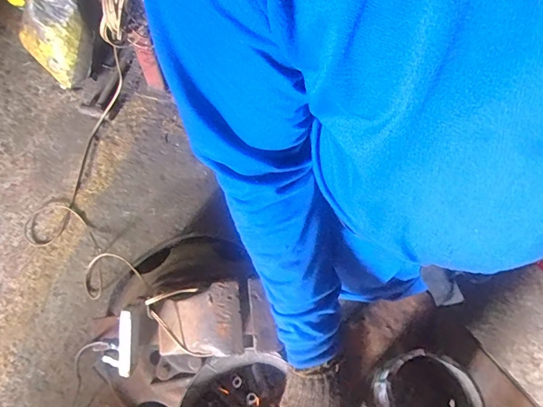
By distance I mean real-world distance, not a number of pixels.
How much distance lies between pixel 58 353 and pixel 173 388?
1.646 ft

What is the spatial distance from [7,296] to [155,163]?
2.129 feet

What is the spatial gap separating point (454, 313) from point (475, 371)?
0.130 m

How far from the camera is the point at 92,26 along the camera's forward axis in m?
1.530

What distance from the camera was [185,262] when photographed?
1189mm

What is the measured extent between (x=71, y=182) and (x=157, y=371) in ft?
2.628

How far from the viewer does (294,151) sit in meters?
0.398

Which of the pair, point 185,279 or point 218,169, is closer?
point 218,169

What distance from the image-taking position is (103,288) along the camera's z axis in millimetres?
1351

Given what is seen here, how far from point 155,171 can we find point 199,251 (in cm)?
46.4

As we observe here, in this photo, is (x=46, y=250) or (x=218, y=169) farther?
(x=46, y=250)

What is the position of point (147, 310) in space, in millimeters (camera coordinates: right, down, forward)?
(-253, 215, 862)

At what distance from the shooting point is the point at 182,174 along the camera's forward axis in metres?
1.513

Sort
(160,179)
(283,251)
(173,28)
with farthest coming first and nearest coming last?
1. (160,179)
2. (283,251)
3. (173,28)

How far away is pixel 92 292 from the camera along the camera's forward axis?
53.18 inches

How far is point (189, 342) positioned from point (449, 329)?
0.650m

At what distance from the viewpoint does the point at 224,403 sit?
37.69 inches

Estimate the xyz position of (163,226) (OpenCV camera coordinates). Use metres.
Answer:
(-0.375, 0.075, 1.439)

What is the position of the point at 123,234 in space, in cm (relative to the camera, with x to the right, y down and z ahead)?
(-51.3, 10.5, 143.3)

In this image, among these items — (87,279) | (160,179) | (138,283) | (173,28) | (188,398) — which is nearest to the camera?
(173,28)

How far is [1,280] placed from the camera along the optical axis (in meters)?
1.373

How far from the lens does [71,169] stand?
4.969ft

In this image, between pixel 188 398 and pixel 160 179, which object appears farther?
pixel 160 179
